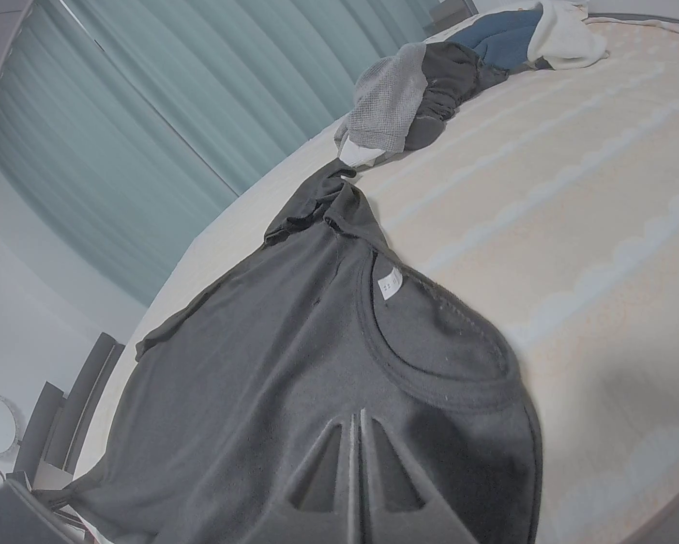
| distance camera to the surface at [203, 294] | 40.9cm |
| sensor-to-surface at [539, 412] distance | 7.3cm |
| depth reading for the surface at [463, 231] | 16.5cm |
| nearer of the surface at [175, 330] and the surface at [213, 473] | The surface at [213, 473] |
